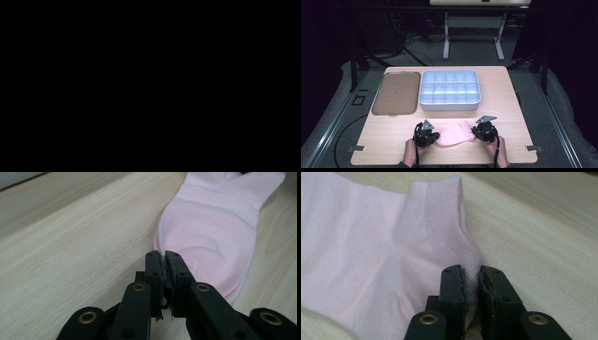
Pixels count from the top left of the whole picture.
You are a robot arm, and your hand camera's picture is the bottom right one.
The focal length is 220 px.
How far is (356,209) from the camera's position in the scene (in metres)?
0.13

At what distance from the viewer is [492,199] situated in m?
0.14

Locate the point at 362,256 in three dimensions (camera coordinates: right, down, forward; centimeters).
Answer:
(-4.2, 0.0, 11.0)

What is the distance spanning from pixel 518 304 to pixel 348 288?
0.07 metres

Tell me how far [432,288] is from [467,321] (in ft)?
0.07

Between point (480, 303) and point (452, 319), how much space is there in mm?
21

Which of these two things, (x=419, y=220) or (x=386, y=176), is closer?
(x=419, y=220)

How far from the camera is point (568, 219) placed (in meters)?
0.13

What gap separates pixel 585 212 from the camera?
0.14 meters

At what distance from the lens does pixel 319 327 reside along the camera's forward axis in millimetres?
113

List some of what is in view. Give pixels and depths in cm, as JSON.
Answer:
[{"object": "pink sock", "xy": [336, 251], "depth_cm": 11.3}]

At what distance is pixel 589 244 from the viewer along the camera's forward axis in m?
0.12

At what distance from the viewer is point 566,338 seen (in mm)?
59

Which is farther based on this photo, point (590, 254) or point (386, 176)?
point (386, 176)

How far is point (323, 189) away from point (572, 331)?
157mm

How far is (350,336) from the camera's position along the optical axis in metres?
0.09

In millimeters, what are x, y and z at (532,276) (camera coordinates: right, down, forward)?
(44, 11, 119)

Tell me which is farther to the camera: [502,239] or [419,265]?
[502,239]
